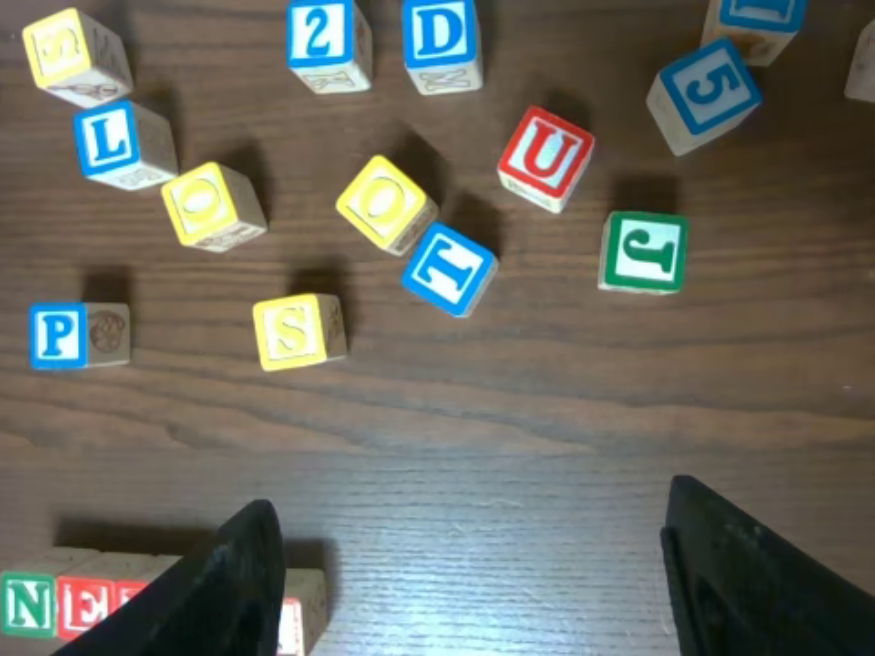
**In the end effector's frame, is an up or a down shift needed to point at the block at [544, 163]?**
up

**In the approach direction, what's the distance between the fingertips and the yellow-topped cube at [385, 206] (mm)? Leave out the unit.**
175

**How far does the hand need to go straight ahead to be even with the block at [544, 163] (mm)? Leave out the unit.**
172

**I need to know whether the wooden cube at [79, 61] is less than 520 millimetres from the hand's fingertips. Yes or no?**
Yes.

